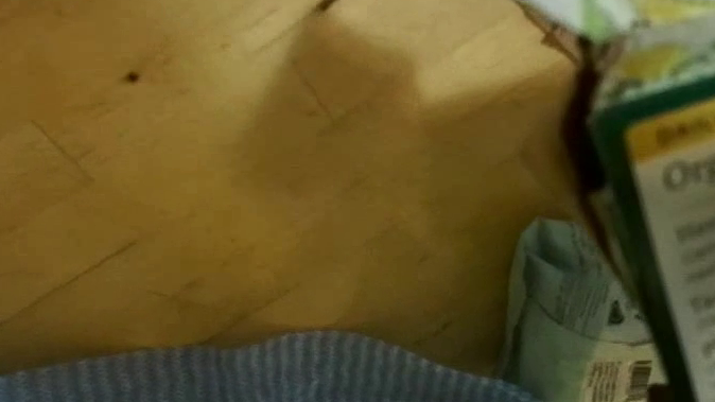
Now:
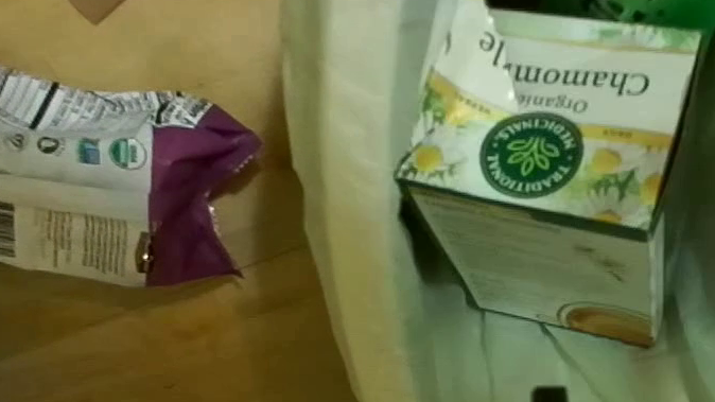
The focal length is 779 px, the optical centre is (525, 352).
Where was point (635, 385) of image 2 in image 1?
out of view
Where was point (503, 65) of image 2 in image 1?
out of view
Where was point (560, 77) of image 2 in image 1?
out of view
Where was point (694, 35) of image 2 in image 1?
out of view
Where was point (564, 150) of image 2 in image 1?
out of view
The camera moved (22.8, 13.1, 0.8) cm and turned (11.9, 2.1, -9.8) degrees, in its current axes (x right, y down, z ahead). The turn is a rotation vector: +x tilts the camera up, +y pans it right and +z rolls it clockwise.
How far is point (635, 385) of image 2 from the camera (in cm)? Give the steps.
In image 1: out of view, so can't triangulate
Estimated depth: about 29.1 cm
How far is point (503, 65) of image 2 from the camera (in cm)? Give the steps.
In image 1: out of view, so can't triangulate
Estimated depth: about 23.6 cm
